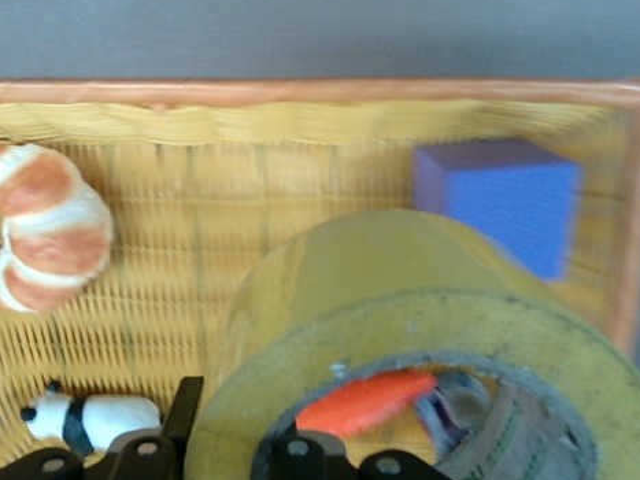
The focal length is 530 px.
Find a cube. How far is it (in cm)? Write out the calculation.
Pixel: (507, 188)
Opposite edges: (416, 150), (572, 228)
Span in the image = √((572 − 416)² + (228 − 150)²) = 174 px
Real span ≈ 8.7 cm
Distance from the camera = focal length × real span ÷ span in the image = 530 × 8.7 ÷ 174 = 26.5 cm
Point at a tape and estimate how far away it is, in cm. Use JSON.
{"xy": [377, 291], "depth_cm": 10.8}
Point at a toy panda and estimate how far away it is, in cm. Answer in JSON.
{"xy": [91, 421], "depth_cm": 33.7}
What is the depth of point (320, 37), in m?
0.295
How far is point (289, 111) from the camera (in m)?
0.258
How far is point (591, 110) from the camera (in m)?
0.251
